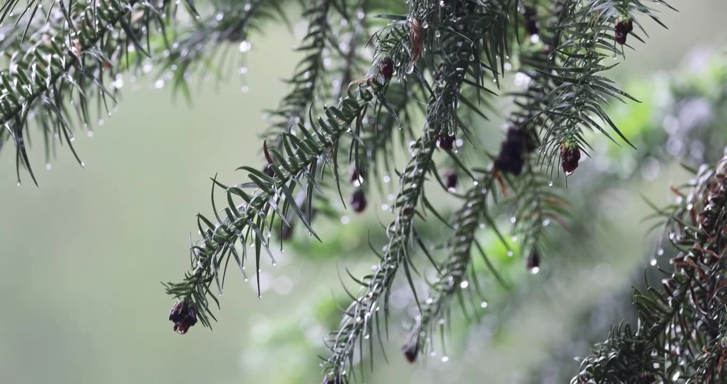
### Distance from camera to the dark brown seed cone near (511, 152): does it exceed 0.99 m? Reply YES or NO.
NO.

### Who is nearer to the camera, the spot at (567, 137) or the spot at (648, 311)?
The spot at (567, 137).

### How far is the drooping branch near (269, 198) from where the picture was taken?
0.378 m.

### Can you tell if the spot at (713, 261) is more than 0.2 m away from the camera? Reply YES or NO.
YES.

### What depth does the camera see the spot at (386, 47) at?
0.377 m.

